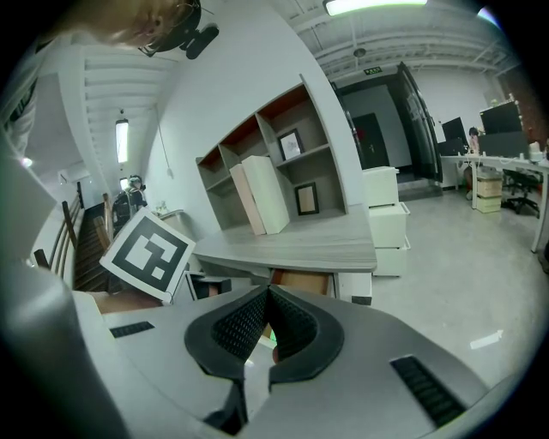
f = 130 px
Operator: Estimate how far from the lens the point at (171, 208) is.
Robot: around 69.8 in
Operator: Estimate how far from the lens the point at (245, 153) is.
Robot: around 29.6 in
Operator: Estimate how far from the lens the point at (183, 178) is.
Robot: around 49.9 in
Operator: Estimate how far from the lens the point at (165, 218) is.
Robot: around 44.0 in
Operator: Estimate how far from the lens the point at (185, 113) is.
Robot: around 35.5 in
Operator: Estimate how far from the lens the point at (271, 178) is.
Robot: around 21.5 in
